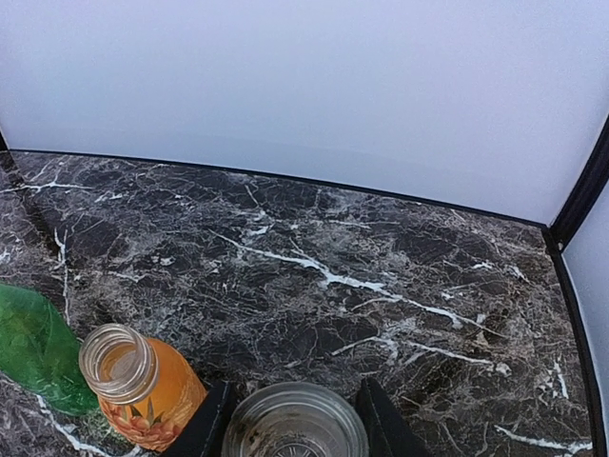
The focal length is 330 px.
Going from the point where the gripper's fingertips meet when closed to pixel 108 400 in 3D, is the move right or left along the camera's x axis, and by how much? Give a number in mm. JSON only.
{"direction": "left", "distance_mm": 93}

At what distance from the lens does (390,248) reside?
1.127 feet

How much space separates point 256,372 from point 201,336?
0.194 feet

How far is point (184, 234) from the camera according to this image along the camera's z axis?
1.165ft

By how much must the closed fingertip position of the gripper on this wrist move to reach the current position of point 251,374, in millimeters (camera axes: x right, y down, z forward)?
(-35, 64, 148)

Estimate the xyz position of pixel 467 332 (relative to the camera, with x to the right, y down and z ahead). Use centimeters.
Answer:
(16.1, 9.6, 26.5)

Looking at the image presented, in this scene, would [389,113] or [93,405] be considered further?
[389,113]

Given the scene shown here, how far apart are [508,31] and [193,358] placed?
0.46 meters

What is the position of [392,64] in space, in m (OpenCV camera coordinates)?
(0.109, -0.186, 0.325)

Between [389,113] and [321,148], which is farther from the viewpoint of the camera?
[321,148]

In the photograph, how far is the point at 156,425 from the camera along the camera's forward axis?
0.14 metres

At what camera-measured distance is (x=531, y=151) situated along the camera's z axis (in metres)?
0.34

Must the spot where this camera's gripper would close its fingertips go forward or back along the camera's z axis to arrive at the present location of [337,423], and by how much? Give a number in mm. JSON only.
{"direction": "back", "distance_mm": 21}

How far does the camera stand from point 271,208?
386 mm

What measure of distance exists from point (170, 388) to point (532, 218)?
1.647 feet

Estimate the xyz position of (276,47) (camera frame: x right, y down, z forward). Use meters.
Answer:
(-0.023, -0.215, 0.344)

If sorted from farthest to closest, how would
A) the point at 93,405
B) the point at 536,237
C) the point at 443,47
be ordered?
the point at 536,237
the point at 443,47
the point at 93,405

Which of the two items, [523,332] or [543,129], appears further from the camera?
[543,129]

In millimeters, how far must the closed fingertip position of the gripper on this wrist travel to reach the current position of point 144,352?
88

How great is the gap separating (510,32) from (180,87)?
1.387ft

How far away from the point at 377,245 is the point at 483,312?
5.33 inches

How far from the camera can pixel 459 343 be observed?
25.8cm

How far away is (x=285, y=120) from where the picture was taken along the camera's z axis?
408mm

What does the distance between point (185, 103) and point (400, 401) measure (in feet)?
1.45

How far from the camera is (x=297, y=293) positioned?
0.987ft

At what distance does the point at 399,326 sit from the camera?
27.4cm

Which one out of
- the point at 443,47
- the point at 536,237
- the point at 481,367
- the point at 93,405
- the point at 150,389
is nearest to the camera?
the point at 150,389
